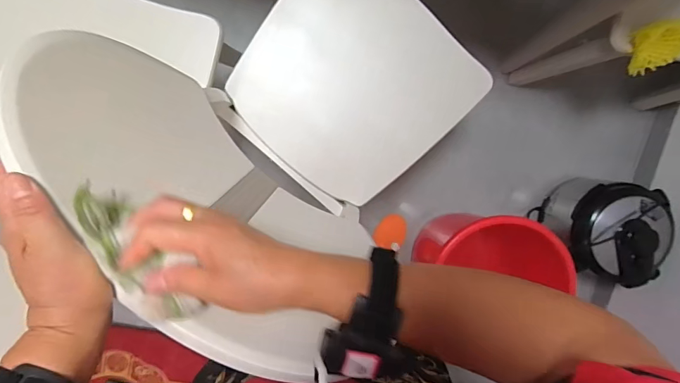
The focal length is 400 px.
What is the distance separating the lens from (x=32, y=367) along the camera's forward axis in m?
0.268

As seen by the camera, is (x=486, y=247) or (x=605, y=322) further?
(x=486, y=247)

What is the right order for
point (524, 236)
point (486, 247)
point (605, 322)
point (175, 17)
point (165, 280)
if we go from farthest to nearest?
1. point (486, 247)
2. point (524, 236)
3. point (175, 17)
4. point (165, 280)
5. point (605, 322)

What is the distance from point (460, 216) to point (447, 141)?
25.6 centimetres

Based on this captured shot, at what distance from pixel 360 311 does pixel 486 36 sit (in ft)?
4.754

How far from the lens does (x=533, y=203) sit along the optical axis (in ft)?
4.173

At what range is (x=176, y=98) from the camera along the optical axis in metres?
0.498

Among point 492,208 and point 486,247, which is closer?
point 486,247

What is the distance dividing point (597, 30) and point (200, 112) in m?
0.798

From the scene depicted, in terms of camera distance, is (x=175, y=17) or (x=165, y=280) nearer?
(x=165, y=280)

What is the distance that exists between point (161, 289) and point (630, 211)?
42.41 inches

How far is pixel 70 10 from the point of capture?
714 mm

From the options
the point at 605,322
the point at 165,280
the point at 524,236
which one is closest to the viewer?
the point at 605,322

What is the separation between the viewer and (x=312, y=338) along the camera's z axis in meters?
0.338

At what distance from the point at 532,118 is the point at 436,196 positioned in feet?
1.234

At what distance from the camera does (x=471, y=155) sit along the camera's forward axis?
127.9 cm

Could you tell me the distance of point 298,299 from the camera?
0.298 metres

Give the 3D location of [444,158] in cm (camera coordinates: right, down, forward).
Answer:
(33.9, -10.8, 129.1)

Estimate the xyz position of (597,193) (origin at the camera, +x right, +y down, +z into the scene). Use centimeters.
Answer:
(66.3, 0.6, 100.5)

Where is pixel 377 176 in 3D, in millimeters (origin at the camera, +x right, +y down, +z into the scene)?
(74, -29, 779)

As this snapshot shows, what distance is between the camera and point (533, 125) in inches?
48.23

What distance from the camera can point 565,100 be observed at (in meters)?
1.173

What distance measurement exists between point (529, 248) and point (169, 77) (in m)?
0.860
